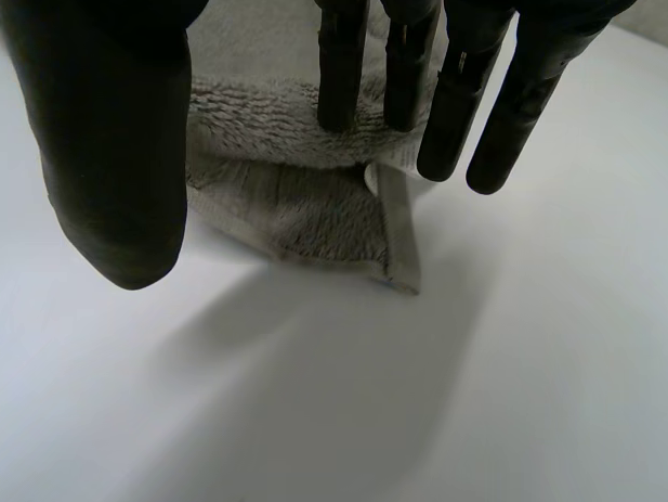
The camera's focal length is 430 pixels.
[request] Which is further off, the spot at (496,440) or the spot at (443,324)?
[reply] the spot at (443,324)
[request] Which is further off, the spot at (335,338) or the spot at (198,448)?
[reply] the spot at (335,338)
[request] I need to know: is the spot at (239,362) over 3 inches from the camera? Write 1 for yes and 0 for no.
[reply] 1
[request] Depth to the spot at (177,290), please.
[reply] 6.7 inches
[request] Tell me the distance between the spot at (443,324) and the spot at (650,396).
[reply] 3.7 inches
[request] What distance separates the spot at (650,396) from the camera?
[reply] 7.2 inches
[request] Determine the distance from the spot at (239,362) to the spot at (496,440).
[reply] 4.0 inches
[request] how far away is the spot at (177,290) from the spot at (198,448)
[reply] 2.4 inches
